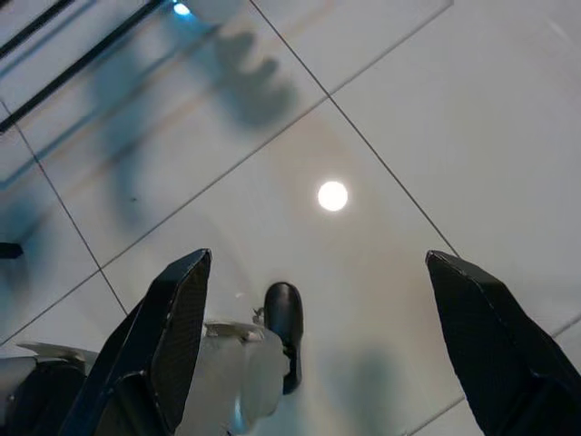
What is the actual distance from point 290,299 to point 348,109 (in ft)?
1.176

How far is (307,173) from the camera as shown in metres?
0.665

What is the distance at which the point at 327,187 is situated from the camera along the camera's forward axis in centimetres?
65.7

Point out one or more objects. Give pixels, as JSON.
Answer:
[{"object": "white tiled floor", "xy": [381, 117]}]

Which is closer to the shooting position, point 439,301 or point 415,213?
point 439,301

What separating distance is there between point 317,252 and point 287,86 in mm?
322

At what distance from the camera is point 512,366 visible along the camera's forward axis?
72 millimetres

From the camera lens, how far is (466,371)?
0.089 meters

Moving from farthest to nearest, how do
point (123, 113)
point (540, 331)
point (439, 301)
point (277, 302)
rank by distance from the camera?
1. point (123, 113)
2. point (277, 302)
3. point (439, 301)
4. point (540, 331)

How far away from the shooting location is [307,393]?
0.606m

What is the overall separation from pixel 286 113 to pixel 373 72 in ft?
0.587

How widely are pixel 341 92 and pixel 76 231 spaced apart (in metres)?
0.592

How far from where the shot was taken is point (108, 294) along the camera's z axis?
0.697 m

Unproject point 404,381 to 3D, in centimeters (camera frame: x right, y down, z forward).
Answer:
(18.5, 27.6, 58.9)

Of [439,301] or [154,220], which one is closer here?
[439,301]

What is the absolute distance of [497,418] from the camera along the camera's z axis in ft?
0.252

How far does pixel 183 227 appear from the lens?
0.685m

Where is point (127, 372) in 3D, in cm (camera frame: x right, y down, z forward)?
(-3.0, 3.0, 6.6)
